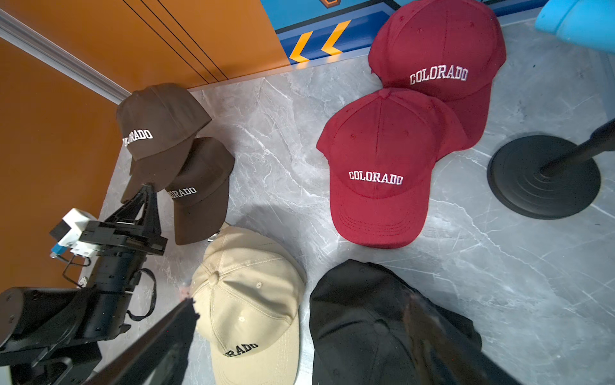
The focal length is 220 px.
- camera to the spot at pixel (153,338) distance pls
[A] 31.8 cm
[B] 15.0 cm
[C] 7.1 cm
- C
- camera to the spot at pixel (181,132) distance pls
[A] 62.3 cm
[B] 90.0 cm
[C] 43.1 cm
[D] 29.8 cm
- C
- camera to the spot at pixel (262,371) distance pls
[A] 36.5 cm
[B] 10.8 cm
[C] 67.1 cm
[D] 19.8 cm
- A
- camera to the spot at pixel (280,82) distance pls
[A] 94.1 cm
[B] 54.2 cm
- B
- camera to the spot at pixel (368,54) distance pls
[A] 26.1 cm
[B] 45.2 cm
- B
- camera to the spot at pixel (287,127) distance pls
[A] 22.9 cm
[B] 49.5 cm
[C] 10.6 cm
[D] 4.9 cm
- B
